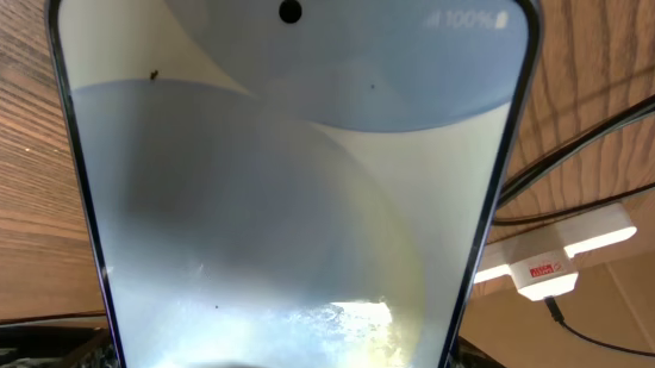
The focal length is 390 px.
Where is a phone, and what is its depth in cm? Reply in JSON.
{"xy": [293, 125], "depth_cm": 6.5}
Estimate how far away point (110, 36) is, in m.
0.062
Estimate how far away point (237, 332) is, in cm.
8.3
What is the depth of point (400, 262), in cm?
7.5
